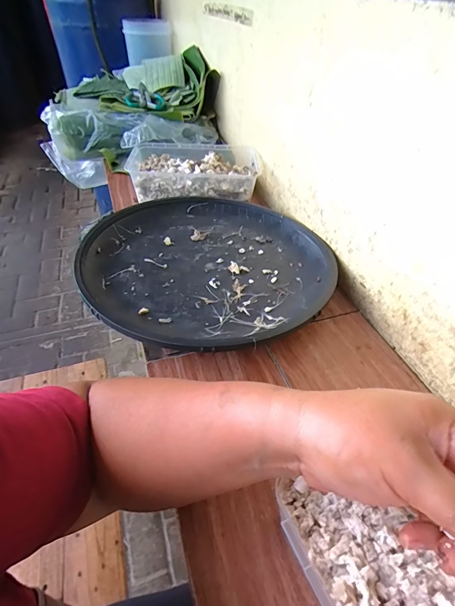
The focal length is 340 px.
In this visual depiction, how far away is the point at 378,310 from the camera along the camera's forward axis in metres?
0.470

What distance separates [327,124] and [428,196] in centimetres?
21.4

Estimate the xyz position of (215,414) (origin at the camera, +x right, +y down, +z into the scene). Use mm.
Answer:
(-8, 78, 239)

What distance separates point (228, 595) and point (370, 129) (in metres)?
0.503

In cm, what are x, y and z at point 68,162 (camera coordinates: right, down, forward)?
(-47.1, -41.5, 101.9)

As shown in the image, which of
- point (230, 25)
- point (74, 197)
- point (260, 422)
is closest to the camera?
point (260, 422)

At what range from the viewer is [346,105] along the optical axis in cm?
46.1

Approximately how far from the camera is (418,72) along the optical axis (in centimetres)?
34.8

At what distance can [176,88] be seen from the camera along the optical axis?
941mm

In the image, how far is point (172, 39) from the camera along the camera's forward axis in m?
1.165

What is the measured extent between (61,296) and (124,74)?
0.946m

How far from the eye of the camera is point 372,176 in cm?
44.3

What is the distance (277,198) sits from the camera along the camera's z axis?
0.683 metres

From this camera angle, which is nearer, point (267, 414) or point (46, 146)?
point (267, 414)

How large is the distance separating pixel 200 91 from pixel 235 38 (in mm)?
186

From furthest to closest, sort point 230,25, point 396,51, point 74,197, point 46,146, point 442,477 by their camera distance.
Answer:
point 74,197, point 46,146, point 230,25, point 396,51, point 442,477

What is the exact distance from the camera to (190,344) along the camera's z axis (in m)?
0.381

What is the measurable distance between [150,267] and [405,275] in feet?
1.134

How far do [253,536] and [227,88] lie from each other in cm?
88.1

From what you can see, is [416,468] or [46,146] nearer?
[416,468]

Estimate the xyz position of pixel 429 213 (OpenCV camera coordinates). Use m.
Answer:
(0.217, -0.096, 0.372)

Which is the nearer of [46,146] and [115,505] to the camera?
[115,505]

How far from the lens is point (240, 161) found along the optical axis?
783 mm
